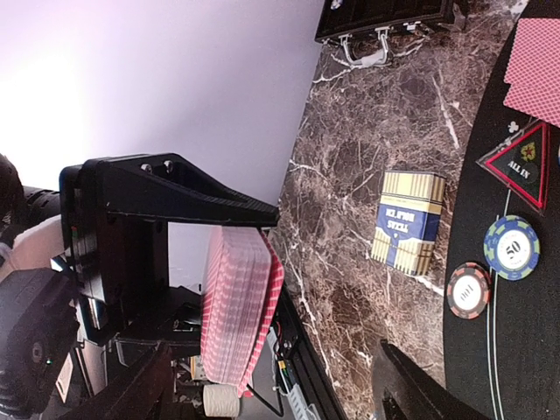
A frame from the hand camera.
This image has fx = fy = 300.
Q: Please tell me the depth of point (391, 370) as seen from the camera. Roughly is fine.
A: 3 in
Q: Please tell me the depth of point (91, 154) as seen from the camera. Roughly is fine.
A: 21 in
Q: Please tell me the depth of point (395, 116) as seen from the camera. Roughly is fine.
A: 12 in
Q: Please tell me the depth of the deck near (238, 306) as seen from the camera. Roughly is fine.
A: 4 in
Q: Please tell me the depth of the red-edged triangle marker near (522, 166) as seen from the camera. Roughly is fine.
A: 6 in
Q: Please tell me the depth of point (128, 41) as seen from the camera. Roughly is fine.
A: 18 in
